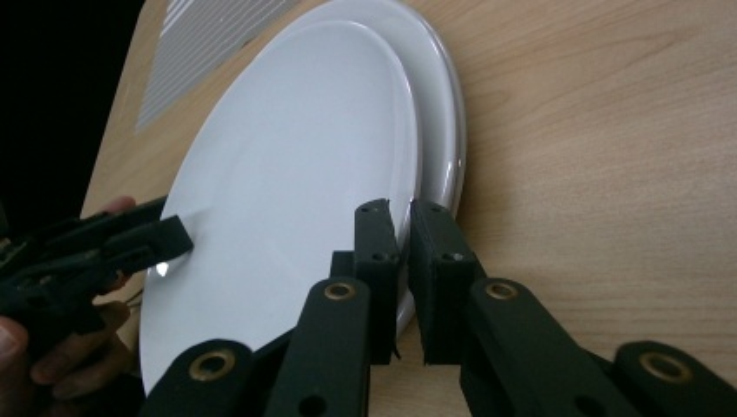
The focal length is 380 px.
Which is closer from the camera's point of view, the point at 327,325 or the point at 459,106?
the point at 327,325

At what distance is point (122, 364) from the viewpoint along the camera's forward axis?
0.246 metres

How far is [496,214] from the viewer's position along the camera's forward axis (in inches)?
5.03

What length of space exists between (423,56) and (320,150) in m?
0.071

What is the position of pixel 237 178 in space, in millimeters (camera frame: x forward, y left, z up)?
(226, 78, 18)

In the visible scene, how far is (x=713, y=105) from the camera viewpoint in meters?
0.097

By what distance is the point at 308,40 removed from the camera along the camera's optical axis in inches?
7.68

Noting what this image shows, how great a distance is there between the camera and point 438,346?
76 mm

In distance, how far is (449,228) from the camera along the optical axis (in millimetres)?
84

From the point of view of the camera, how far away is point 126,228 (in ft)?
0.823

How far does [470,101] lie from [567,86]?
0.116 feet

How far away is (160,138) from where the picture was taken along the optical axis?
15.90 inches

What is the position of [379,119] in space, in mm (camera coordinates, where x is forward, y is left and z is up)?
(148, -5, 35)

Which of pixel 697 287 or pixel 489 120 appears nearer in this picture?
pixel 697 287

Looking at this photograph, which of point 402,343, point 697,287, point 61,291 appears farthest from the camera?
point 61,291

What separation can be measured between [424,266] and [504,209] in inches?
2.41

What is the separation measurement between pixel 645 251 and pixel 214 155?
8.98 inches

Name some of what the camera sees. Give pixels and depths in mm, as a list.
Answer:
- top plate [287, 174]: 196 mm
